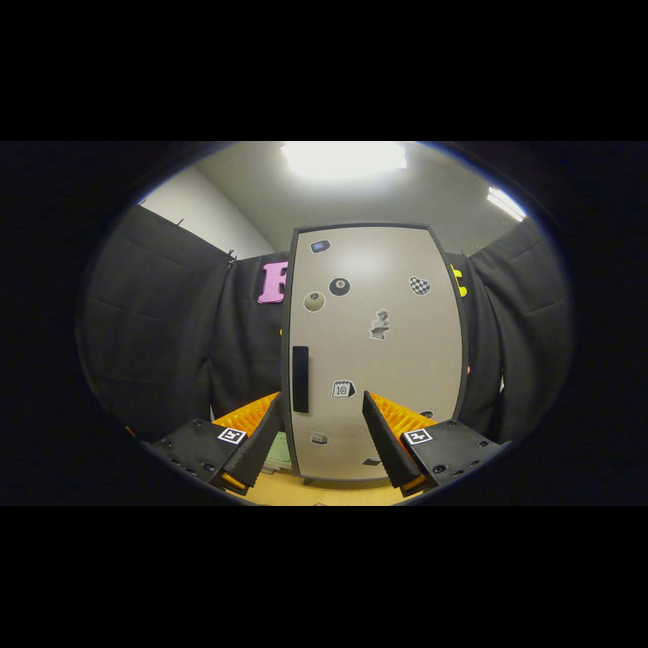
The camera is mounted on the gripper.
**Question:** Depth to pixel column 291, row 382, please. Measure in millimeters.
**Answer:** 283 millimetres.

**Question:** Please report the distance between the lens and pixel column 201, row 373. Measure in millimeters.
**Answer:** 818 millimetres.

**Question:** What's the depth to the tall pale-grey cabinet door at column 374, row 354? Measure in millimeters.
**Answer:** 279 millimetres.

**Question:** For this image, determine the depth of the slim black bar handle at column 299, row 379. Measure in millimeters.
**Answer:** 275 millimetres.

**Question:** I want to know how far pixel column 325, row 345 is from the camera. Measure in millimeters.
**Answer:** 302 millimetres.

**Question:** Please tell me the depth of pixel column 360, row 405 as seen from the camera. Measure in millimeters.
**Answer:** 266 millimetres.

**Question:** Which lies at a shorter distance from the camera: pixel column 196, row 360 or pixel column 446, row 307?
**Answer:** Pixel column 446, row 307.

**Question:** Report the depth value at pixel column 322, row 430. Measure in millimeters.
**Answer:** 271 millimetres.

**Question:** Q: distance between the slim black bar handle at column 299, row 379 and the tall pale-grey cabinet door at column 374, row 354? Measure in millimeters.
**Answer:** 144 millimetres.

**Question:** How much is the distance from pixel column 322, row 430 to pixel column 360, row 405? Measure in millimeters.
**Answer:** 102 millimetres.

